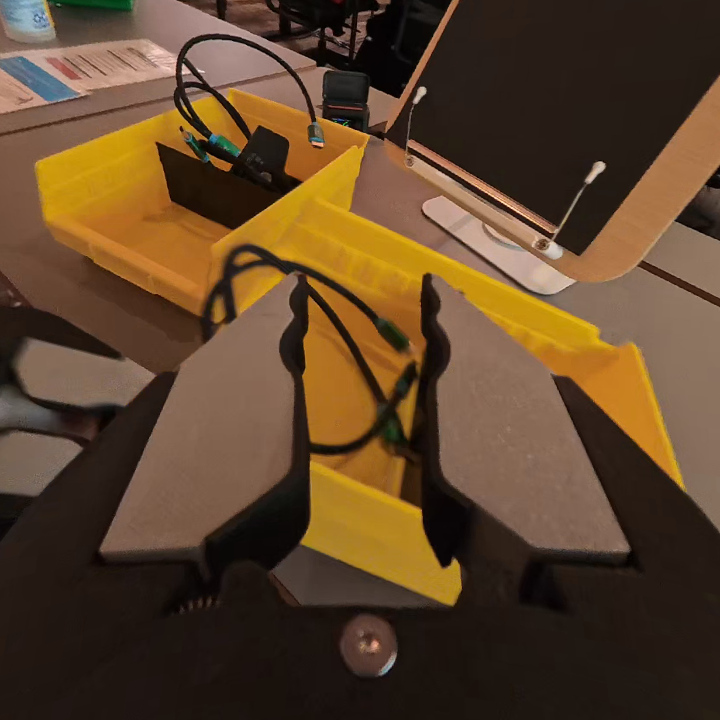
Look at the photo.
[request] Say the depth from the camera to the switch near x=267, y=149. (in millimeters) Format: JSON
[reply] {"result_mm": 510}
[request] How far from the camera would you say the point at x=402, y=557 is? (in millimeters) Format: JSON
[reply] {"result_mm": 253}
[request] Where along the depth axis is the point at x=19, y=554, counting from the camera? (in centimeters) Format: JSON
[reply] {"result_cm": 6.5}
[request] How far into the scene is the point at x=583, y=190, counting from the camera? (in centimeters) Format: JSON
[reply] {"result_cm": 44.6}
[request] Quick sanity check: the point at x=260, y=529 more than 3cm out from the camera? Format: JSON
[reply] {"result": true}
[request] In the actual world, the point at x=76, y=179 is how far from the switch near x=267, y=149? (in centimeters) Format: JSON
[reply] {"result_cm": 19.4}
